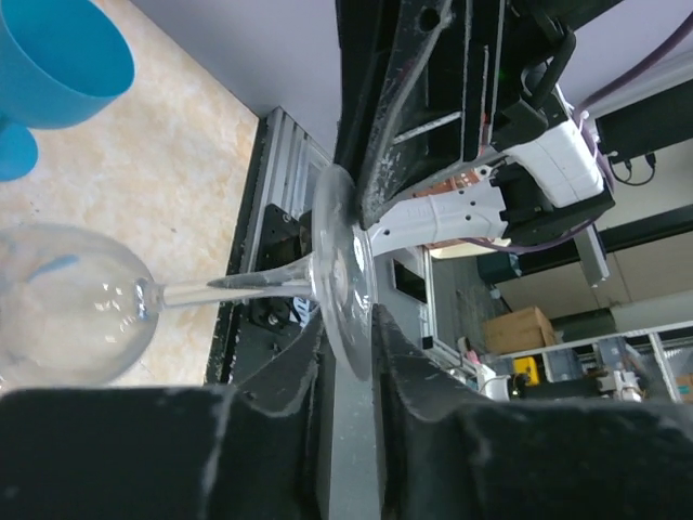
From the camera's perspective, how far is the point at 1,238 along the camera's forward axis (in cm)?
35.7

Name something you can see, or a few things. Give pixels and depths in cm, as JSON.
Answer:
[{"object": "bowl", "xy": [65, 308], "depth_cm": 38.3}]

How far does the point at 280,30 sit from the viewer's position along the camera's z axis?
0.64m

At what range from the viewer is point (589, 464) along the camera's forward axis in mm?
30

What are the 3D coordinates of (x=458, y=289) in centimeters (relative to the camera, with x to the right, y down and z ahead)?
(94.6, 26.0, 376.1)

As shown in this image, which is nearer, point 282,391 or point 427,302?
point 282,391

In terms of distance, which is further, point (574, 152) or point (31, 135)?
point (31, 135)

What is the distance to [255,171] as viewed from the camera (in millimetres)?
669

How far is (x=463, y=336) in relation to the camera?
355.6cm

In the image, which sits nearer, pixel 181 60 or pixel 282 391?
pixel 282 391

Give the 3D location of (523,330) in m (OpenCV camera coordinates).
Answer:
(1.623, 0.666, 3.988)

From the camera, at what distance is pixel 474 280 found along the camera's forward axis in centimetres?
424.2

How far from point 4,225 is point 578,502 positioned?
46.0cm

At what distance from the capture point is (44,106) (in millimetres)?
284

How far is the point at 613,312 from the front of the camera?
12.990 feet

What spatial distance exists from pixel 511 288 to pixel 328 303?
4467 millimetres

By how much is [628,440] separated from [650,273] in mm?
4424

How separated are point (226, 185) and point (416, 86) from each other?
47.5 cm
